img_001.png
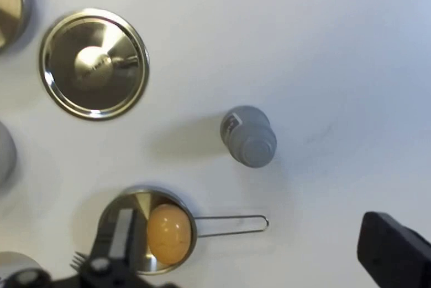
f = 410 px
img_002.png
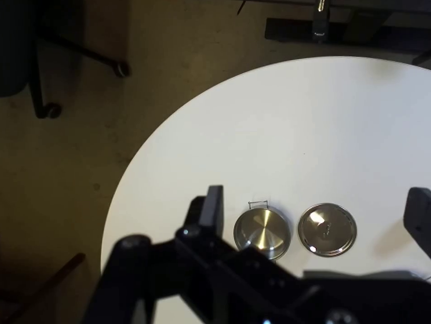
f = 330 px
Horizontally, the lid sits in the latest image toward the right.
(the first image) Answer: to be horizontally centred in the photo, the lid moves right.
